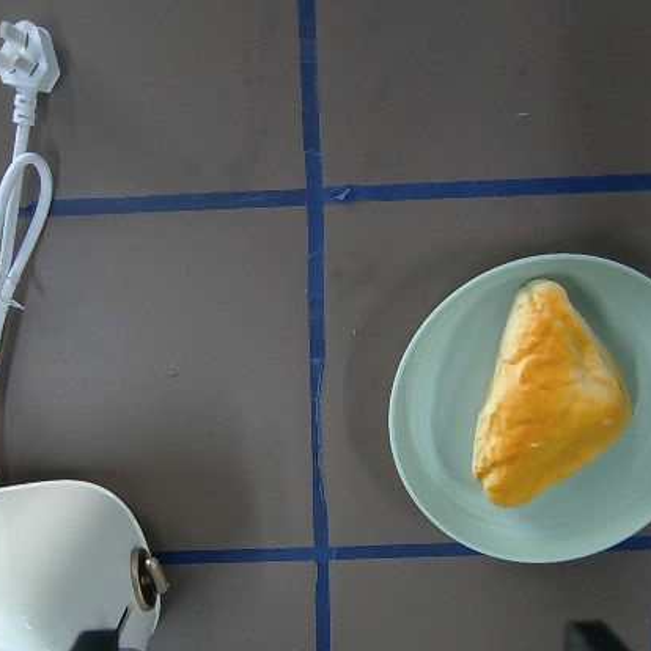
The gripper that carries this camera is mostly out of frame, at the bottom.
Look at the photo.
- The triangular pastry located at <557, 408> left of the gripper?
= No
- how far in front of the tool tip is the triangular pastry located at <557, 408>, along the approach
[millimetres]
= 262
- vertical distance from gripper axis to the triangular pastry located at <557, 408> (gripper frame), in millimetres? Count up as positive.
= +16
